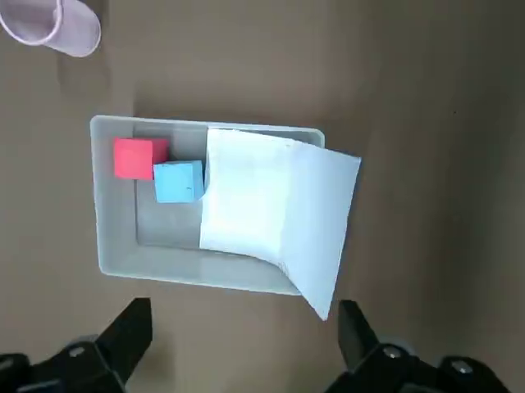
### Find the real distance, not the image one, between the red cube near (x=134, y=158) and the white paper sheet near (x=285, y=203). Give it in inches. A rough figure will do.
10 inches

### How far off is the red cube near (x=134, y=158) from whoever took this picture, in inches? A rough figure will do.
19 inches

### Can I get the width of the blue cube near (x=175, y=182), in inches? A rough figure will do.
3 inches

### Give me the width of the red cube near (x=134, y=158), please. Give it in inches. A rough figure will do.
3 inches

